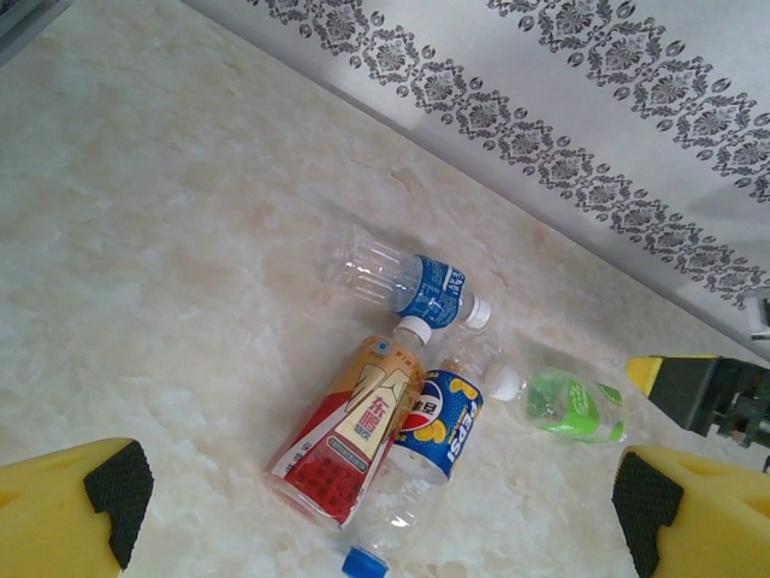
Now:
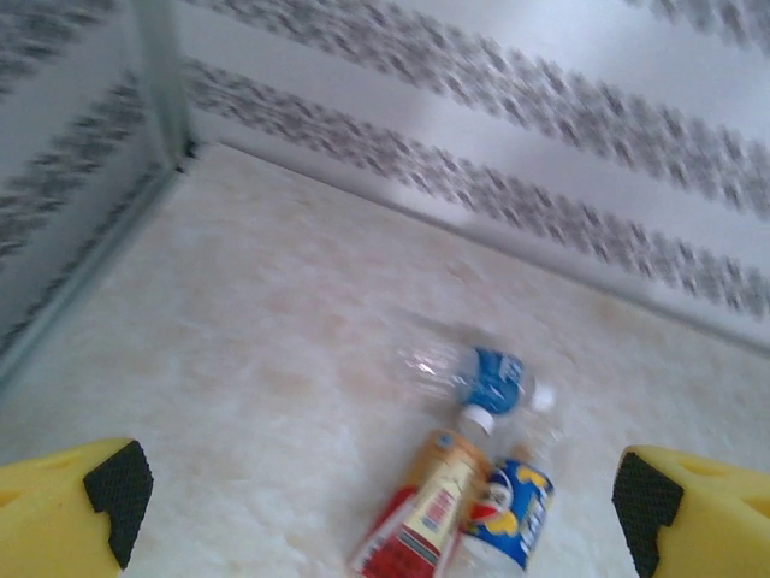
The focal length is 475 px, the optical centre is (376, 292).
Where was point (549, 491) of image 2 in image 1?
[478, 404]
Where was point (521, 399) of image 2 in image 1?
[459, 313]
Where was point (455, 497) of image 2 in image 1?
[390, 405]
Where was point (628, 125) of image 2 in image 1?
[610, 35]
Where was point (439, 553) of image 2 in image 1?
[370, 461]
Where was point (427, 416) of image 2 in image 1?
[360, 322]
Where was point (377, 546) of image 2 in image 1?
[303, 452]
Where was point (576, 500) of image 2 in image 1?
[495, 415]
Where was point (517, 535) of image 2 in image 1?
[445, 444]
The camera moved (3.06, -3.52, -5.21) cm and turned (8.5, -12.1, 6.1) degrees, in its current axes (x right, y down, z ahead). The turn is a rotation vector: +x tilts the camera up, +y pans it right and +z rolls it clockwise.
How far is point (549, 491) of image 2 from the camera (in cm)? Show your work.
Match in image 1: (478, 404)
Lens distortion: small
With the camera's turn undone = (478, 404) rotated by (-8.5, 12.1, -6.1) degrees = (615, 475)
Parallax in x = 615 − 549 = 66 px
Pixels from centre = 615 − 376 = 239 px
Depth = (focal length × move right − pixels from centre × move ahead) ÷ parallax = (475 × 3.06 − 239 × (-5.21)) ÷ 66 = (1453.5 − (-1245.19)) ÷ 66 = 2698.69 ÷ 66 = 40.9 cm
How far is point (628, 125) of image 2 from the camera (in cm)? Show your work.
Match in image 1: (610, 35)
Lens distortion: small
With the camera's turn undone = (610, 35) rotated by (-8.5, 12.1, -6.1) degrees = (698, 65)
Parallax in x = 698 − 628 = 70 px
Pixels from centre = 698 − 376 = 322 px
Depth = (focal length × move right − pixels from centre × move ahead) ÷ parallax = (475 × 3.06 − 322 × (-5.21)) ÷ 70 = (1453.5 − (-1677.62)) ÷ 70 = 3131.12 ÷ 70 = 44.7 cm
